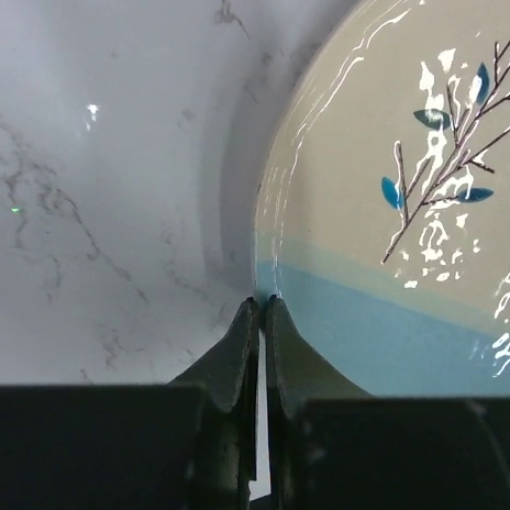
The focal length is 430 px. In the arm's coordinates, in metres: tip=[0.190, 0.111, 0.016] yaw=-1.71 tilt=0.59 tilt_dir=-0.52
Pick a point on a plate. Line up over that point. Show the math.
Plate: at (434, 215)
Where the gripper would land: (259, 301)
Error right in the image: about 0.067 m
Error up in the image: about 0.029 m
Image right, in the arm's axes = (cos(yaw), sin(yaw)) = (cos(-1.71), sin(-1.71)) = (-0.139, -0.990)
Image up, in the arm's axes = (-sin(yaw), cos(yaw)) = (0.990, -0.139)
Move = error right * image right + error up * image up = 0.067 * (-0.139, -0.990) + 0.029 * (0.990, -0.139) = (0.019, -0.070) m
Goal = tip + move = (0.190, 0.111) + (0.019, -0.070) = (0.209, 0.041) m
Distance to move = sqrt(0.019^2 + (-0.070)^2) = 0.073 m
Lined up to begin with (within 0.02 m)? 0.073 >= 0.02, so no
